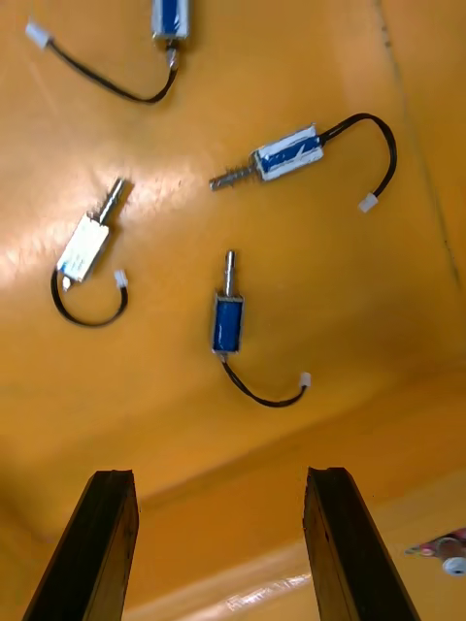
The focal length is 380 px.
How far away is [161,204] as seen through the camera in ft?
0.62

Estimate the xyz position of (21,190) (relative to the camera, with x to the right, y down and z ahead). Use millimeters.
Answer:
(-98, -54, 184)

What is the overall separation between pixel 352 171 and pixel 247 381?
127 mm

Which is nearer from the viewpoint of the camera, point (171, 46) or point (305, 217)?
point (171, 46)

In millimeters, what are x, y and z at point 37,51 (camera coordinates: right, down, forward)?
(-83, -112, 169)

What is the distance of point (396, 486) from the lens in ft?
0.57

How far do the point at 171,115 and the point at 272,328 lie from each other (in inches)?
4.71

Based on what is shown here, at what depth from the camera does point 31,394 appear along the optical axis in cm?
21.5

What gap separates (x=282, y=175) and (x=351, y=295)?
75mm

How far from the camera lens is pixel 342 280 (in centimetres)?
20.6

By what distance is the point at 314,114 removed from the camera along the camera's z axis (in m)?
0.18

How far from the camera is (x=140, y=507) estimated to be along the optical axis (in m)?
0.24

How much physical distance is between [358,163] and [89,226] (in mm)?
135

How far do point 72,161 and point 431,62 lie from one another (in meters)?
0.18

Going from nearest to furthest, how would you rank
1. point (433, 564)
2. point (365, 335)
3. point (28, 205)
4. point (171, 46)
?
point (171, 46) → point (28, 205) → point (365, 335) → point (433, 564)

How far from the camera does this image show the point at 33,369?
0.21m

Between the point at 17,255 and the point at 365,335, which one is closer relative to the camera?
the point at 17,255

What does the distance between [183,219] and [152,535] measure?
17.8 cm

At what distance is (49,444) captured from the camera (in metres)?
0.23

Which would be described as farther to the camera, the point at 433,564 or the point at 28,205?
the point at 433,564

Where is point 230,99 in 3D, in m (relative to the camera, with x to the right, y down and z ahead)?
(0.003, -0.095, 0.178)

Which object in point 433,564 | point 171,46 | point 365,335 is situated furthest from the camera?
point 433,564

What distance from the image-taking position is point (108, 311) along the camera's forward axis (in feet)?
0.67
